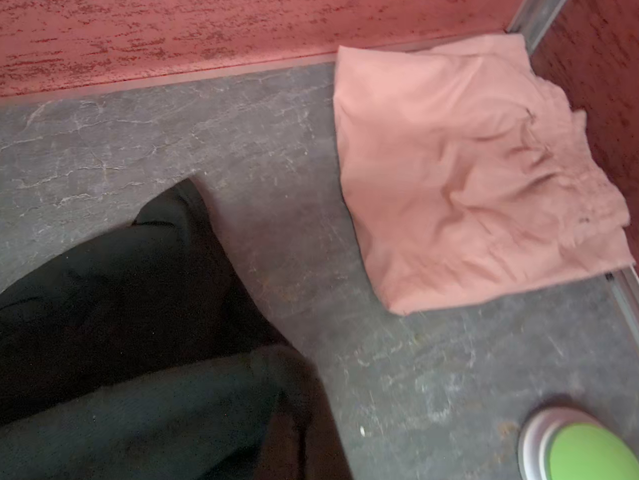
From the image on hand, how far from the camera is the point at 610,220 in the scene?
352 mm

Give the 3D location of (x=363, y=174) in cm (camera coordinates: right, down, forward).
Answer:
(4.9, -7.4, 39.5)

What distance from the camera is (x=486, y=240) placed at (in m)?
0.343

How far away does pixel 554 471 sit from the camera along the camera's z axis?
297 mm

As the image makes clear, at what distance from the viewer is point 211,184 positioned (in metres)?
0.415

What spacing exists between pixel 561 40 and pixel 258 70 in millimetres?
428

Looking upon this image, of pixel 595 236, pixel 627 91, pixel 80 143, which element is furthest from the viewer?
pixel 80 143

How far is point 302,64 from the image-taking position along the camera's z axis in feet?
1.566

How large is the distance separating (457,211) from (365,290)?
0.404 feet

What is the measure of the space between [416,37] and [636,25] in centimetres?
24.6

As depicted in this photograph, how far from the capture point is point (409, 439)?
33.1 centimetres

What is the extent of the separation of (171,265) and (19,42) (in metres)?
0.373

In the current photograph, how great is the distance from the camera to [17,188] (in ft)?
1.352

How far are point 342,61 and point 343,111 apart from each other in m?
0.059

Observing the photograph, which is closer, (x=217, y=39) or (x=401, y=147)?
(x=401, y=147)

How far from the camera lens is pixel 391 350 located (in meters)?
0.355

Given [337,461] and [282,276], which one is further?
[282,276]

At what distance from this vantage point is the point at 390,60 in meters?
0.408

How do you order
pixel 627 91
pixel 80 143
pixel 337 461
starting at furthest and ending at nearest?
pixel 80 143 → pixel 627 91 → pixel 337 461

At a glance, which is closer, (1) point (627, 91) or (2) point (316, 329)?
(2) point (316, 329)

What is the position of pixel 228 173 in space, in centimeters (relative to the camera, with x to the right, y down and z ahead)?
(-11.8, -8.1, 42.0)

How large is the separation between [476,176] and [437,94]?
0.116m

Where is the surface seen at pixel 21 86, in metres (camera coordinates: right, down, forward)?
(-0.456, -0.219, 0.465)
